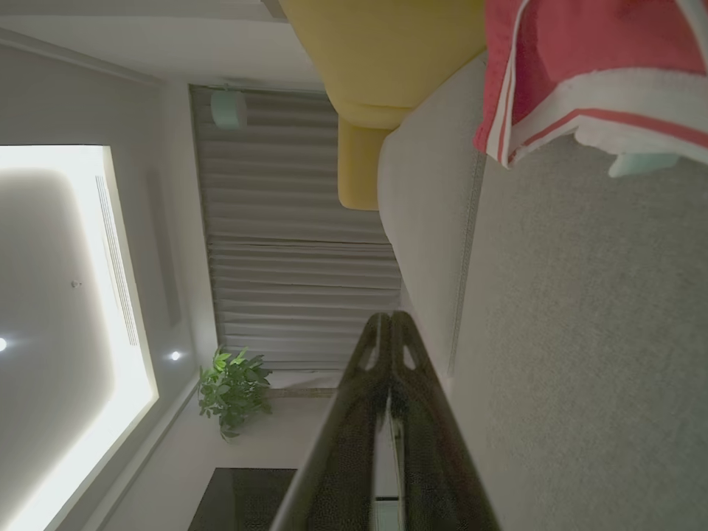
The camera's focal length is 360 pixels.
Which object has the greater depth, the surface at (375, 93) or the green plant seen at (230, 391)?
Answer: The green plant seen at (230, 391)
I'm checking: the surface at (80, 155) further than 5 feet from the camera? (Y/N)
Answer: Y
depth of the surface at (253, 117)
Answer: 11.4 feet
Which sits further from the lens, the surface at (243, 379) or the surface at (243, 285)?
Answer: The surface at (243, 285)
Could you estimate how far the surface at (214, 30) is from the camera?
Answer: 5.8 feet
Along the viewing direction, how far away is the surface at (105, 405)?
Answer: 9.8 feet
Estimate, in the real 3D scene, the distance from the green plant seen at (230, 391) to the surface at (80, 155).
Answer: 7.0 feet
